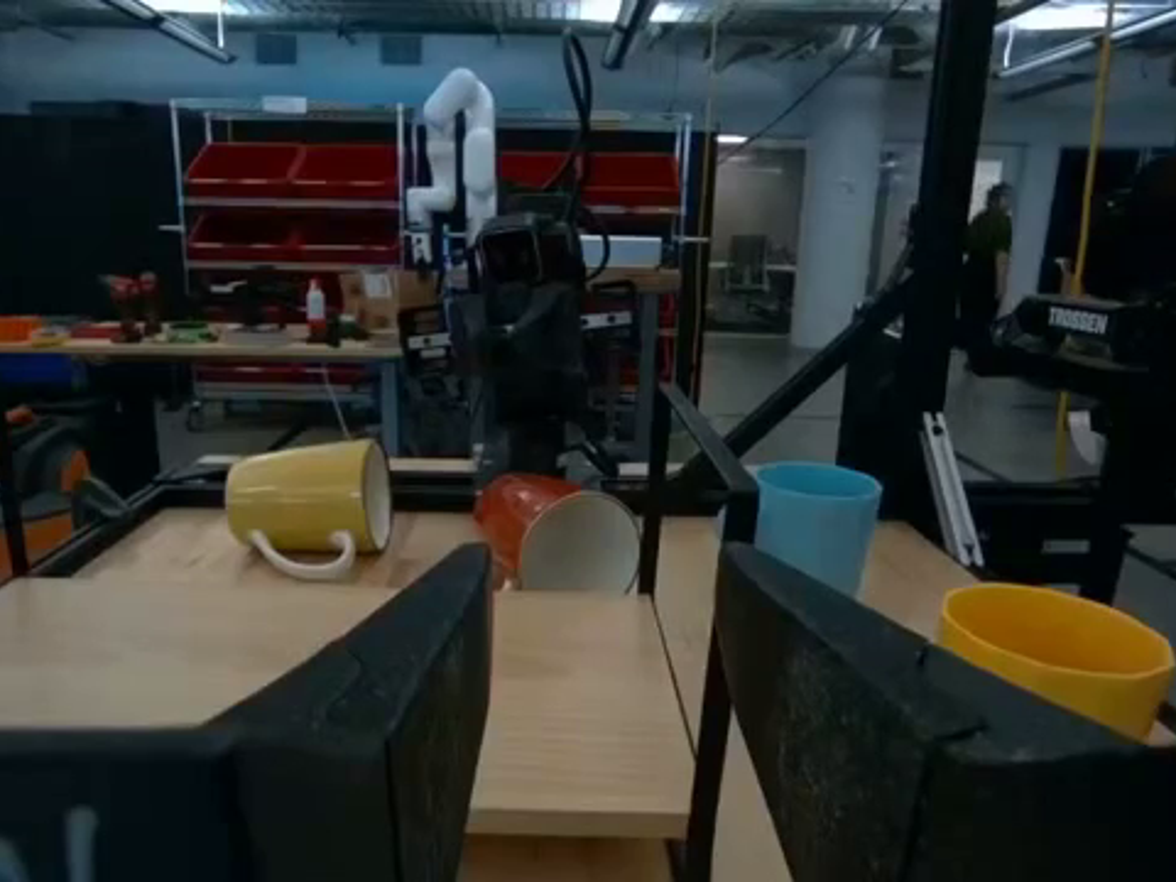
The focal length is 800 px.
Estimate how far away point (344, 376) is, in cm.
357.8
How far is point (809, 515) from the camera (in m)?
0.54
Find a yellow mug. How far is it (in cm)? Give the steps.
Location: (309, 503)
Endpoints: (227, 523), (391, 505)
Size in the image = sqrt((391 - 227)^2 + (523 - 505)^2) = 165 px
Physical size ≈ 13.5 cm
Distance from the camera = focal length * physical size / size in the image = 800 * 13.5 / 165 = 65.5 cm
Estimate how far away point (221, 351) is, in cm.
292.4
